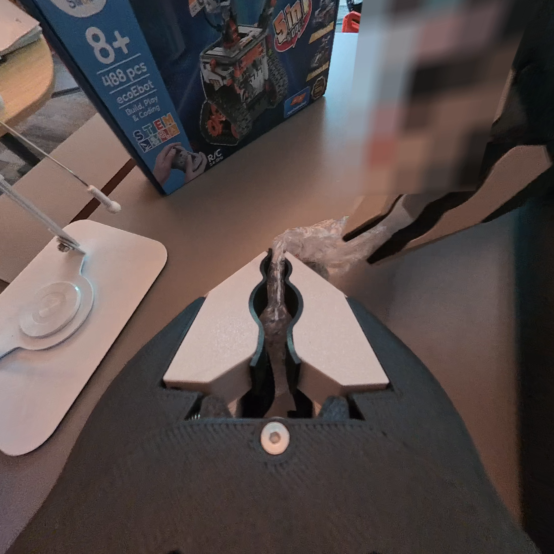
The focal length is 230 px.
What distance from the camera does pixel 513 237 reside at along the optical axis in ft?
0.800

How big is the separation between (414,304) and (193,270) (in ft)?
0.767

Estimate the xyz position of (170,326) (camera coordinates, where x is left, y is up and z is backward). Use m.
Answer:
(0.037, -0.017, -0.082)

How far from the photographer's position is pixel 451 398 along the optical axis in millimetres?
187

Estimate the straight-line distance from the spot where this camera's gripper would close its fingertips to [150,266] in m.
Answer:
0.188

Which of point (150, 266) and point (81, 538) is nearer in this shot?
point (81, 538)

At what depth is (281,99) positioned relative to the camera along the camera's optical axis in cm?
33.6

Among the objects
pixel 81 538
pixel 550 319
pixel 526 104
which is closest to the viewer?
pixel 81 538

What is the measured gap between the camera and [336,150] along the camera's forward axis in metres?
0.331

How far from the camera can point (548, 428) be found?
0.162 meters

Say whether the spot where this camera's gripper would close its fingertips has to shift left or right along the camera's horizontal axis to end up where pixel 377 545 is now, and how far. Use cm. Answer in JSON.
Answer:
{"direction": "right", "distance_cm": 1.6}

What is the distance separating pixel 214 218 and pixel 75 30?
179 mm

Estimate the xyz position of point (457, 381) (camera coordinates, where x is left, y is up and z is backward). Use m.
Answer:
(-0.149, -0.086, -0.191)

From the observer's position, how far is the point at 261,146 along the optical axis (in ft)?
1.150

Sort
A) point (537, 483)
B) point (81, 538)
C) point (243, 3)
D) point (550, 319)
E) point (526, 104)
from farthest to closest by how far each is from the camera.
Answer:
point (243, 3)
point (550, 319)
point (537, 483)
point (526, 104)
point (81, 538)

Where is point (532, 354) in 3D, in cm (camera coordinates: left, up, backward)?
(-20.4, -6.2, -18.6)

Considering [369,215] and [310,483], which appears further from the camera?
[369,215]

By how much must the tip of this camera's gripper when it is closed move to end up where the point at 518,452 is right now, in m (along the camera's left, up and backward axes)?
(-0.174, -0.142, -0.016)

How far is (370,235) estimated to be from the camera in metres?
0.158

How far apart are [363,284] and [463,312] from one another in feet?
0.298

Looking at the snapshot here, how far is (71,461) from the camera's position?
1.93 inches

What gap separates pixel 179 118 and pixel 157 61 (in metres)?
0.051

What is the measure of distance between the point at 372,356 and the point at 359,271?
185 millimetres

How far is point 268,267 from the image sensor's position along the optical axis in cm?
12.3

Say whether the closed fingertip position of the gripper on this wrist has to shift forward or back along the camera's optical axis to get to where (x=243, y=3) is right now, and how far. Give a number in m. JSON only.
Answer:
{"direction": "forward", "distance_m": 0.077}

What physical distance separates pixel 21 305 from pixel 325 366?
13.93 inches

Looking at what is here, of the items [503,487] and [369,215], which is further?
[503,487]
